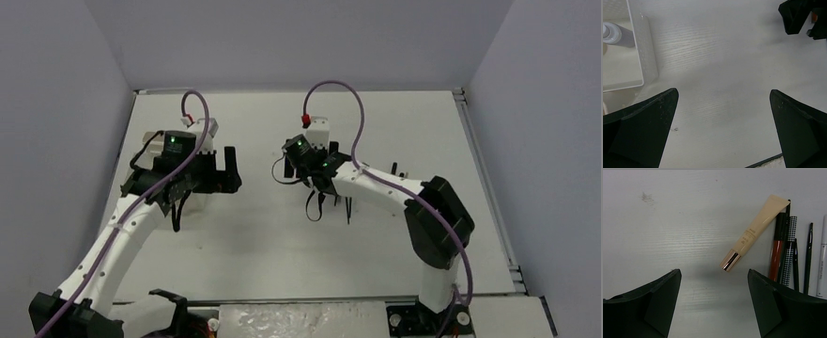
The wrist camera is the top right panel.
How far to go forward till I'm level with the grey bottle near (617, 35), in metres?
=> 0.088 metres in the pointing direction.
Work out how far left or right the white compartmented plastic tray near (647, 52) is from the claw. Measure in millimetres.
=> About 126 millimetres to the left, I think.
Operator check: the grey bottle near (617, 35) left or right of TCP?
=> Left, that's it.
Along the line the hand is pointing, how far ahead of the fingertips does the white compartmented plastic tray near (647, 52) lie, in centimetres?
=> 10.1 centimetres or so.
